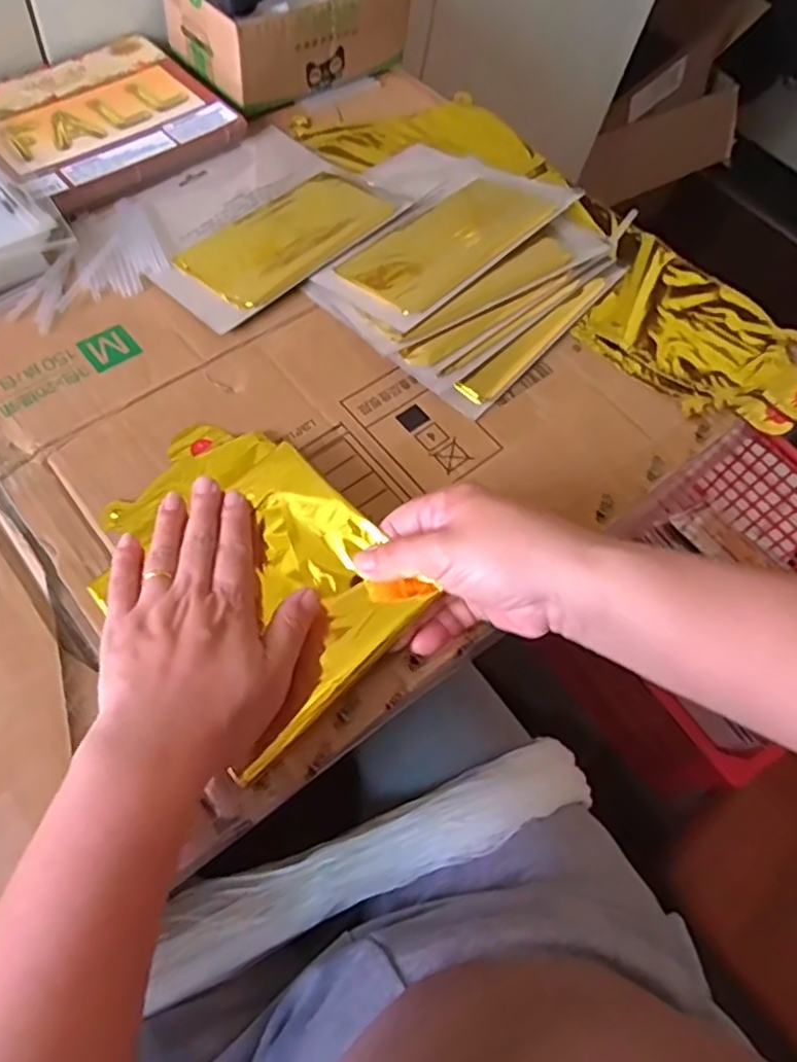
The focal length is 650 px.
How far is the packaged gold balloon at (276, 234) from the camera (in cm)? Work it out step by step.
Edges: (149, 276), (405, 204)
True size: about 20.3 cm
Apparent size = sqrt((405 - 149)^2 + (276 - 204)^2) = 266 px
Distance from the camera = focal length * true size / apparent size = 650 * 20.3 / 266 = 49.6 cm
